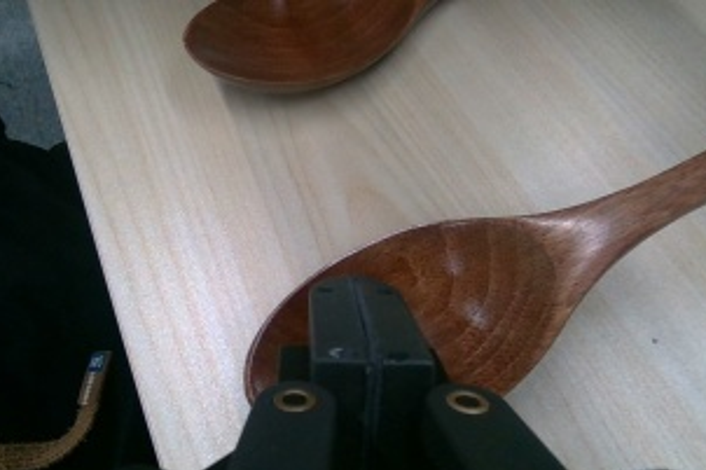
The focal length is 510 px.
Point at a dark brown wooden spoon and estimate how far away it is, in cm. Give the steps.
Position in the image: (279, 45)
Opposite edges: (185, 45), (393, 45)
Span in pixels = 393 - 185 = 208 px
True span ≈ 5.6 cm
Distance = focal length × true span / span in pixels = 510 × 5.6 / 208 = 13.7 cm
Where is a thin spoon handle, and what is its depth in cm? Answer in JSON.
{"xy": [618, 218], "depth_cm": 9.3}
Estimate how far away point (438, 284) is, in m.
0.092
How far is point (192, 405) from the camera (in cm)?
11.6
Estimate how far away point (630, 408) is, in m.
0.104
